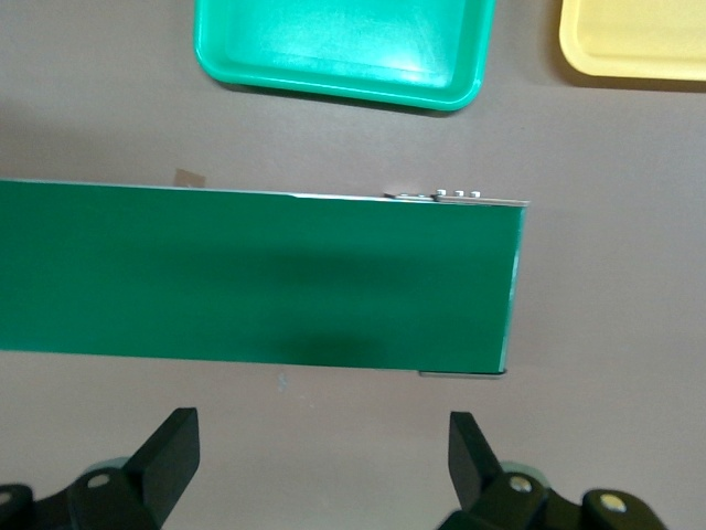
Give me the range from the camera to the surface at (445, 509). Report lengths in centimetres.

49.5

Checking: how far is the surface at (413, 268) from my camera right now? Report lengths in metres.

0.363

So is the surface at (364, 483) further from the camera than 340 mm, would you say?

Yes.

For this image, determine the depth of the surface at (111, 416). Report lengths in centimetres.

46.6

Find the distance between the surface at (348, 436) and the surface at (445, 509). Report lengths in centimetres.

14.9

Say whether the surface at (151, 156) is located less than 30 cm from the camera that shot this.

No.

